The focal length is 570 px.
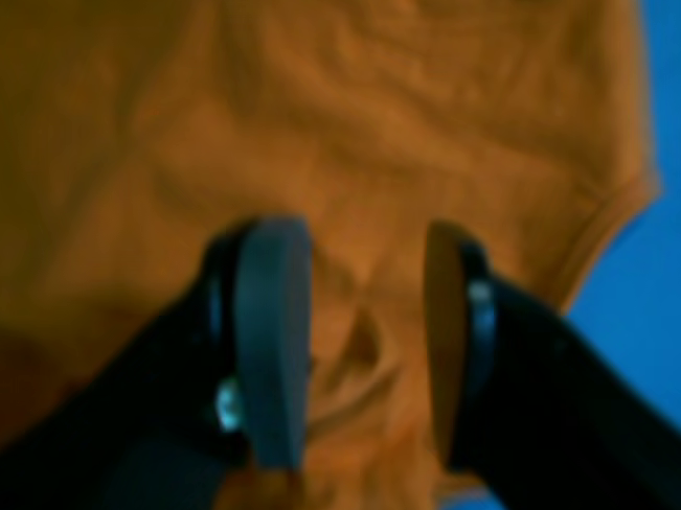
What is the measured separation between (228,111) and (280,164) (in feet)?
0.122

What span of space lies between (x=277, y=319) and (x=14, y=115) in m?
0.267

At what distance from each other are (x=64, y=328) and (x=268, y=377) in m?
0.206

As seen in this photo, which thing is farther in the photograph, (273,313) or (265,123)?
(265,123)

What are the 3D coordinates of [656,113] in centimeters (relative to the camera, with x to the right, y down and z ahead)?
(11.7, -5.2, 21.2)

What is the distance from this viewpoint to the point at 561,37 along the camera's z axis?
22.7 cm

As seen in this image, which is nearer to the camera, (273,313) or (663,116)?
(273,313)

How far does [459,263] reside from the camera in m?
0.089

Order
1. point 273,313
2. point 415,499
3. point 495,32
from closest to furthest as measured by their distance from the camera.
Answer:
point 273,313
point 415,499
point 495,32

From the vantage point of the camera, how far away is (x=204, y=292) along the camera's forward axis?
0.087 meters

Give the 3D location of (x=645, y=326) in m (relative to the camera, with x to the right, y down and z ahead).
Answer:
(0.108, 0.025, 0.197)

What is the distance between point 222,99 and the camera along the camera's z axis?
10.43 inches

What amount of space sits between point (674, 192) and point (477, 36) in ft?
0.323

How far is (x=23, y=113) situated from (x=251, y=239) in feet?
0.830

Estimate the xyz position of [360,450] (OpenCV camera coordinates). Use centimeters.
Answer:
(0.8, 7.4, 21.1)

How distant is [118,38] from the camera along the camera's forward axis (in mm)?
287

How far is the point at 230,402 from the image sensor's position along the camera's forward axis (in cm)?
8.9

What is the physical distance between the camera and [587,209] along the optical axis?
211 mm

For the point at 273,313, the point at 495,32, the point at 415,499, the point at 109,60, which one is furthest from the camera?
the point at 109,60

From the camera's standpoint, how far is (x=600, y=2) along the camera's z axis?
0.224 meters

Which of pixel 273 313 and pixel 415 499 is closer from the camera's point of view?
pixel 273 313

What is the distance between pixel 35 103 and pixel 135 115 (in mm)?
57

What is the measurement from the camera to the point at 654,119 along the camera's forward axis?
0.211 meters
